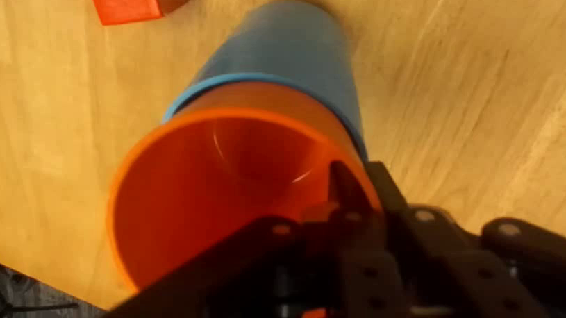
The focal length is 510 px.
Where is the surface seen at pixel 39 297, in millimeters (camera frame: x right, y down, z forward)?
(-899, 511, 1872)

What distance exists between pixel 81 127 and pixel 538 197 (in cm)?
26.7

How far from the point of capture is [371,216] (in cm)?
13.3

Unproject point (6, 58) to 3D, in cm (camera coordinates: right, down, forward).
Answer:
(-17.5, -6.3, 31.3)

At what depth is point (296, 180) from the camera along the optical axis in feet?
0.693

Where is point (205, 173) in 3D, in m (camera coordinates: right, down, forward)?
(-0.030, 0.005, 0.197)

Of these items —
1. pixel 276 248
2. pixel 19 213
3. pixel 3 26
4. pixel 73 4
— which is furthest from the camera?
pixel 19 213

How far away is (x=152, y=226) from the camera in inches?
6.41

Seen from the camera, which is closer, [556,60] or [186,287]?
[186,287]

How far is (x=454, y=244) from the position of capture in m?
0.116

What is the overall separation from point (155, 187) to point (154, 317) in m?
0.079

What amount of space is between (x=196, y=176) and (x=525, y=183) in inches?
6.33

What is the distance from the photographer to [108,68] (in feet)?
0.958

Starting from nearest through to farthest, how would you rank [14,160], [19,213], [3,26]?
[3,26] → [14,160] → [19,213]

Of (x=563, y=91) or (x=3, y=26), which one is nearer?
(x=563, y=91)

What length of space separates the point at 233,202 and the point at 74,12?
0.519 ft

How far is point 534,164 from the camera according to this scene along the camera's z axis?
0.244m

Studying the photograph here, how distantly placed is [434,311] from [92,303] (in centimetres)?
39.4

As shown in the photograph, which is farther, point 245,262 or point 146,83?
point 146,83

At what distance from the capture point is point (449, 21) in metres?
0.220

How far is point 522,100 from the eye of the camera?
22.9cm

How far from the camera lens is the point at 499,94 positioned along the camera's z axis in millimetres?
231

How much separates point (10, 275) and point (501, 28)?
1885 mm
